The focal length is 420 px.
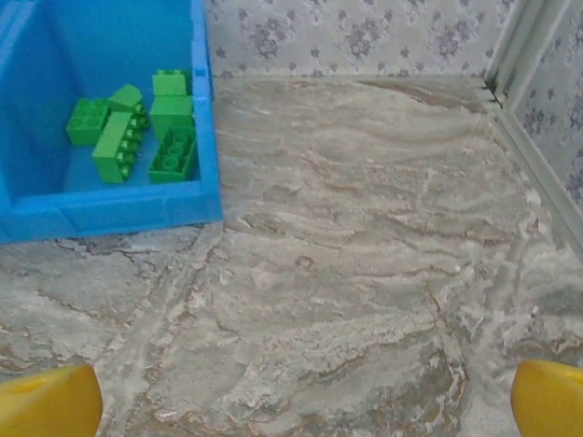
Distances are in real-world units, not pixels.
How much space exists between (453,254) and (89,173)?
1.079ft

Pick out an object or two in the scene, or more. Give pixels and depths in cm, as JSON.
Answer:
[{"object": "green bricks", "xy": [118, 143], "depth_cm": 36.8}]

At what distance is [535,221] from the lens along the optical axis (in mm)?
372

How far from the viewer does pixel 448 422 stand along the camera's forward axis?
258mm

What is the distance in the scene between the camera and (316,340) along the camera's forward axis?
29.2 centimetres

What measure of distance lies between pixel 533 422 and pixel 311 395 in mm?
200

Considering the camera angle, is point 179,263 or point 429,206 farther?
point 429,206

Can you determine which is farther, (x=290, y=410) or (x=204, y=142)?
(x=204, y=142)

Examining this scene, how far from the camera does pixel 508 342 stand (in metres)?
0.29

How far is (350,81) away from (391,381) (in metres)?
0.36

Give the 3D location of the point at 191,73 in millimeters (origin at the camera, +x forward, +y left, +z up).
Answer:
(438, 103, 150)

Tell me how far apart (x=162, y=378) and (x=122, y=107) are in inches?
10.40

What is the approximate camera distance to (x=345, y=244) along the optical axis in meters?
0.35

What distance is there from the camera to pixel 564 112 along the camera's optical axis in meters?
0.47

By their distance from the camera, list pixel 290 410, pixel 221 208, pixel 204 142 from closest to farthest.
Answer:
pixel 290 410, pixel 204 142, pixel 221 208

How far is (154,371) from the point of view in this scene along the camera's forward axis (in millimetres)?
275

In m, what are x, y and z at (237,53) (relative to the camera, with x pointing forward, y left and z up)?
(0.520, 0.066, 0.203)

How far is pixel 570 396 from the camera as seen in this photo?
0.07 metres
